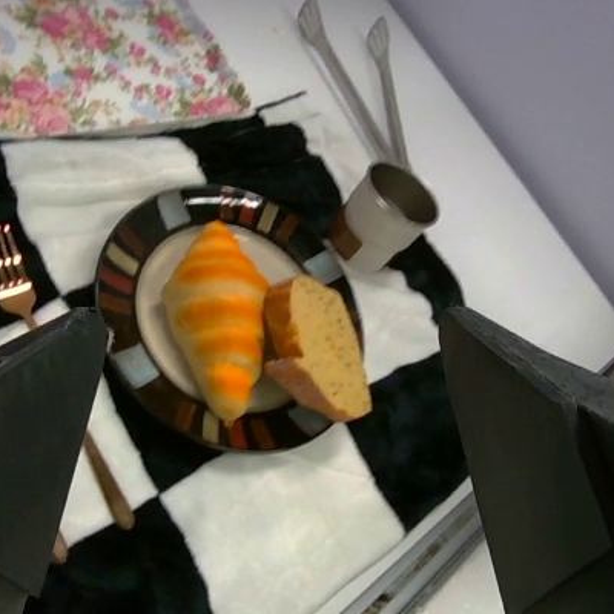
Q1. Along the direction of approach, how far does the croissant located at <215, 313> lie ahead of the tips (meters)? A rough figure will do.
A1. 0.15

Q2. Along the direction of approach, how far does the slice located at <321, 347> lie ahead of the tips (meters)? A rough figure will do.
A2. 0.14

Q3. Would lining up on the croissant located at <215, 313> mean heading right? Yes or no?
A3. no

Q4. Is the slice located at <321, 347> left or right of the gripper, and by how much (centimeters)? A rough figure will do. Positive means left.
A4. -3

